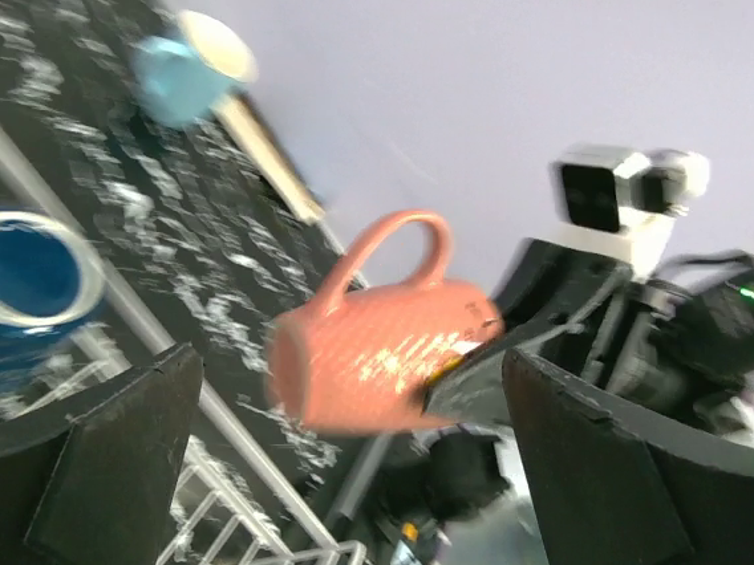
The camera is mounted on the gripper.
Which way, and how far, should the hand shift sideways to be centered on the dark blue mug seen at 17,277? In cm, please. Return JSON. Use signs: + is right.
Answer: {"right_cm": -18.0}
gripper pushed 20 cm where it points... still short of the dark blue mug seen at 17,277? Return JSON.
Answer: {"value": false}
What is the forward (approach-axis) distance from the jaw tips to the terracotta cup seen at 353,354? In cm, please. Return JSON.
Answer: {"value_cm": 4.5}
